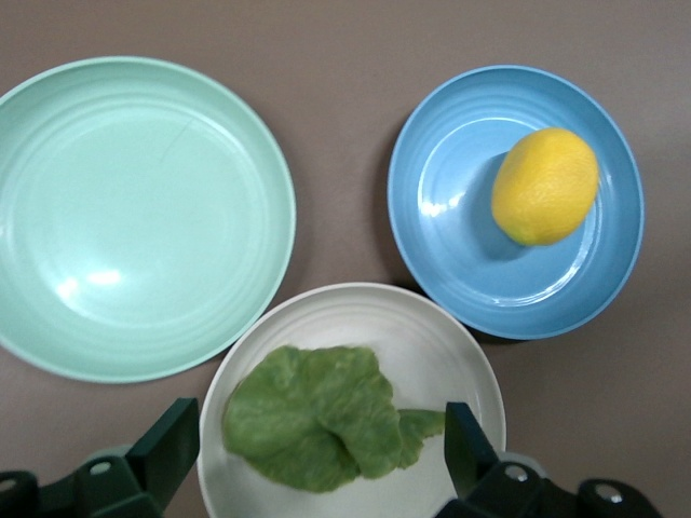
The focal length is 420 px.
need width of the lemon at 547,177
Approx. 6.1 centimeters.
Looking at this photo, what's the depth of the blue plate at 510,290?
Approx. 30.6 centimeters.
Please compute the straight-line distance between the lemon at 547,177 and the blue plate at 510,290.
Approx. 8.8 centimeters.
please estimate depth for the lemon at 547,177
Approx. 25.7 centimeters.
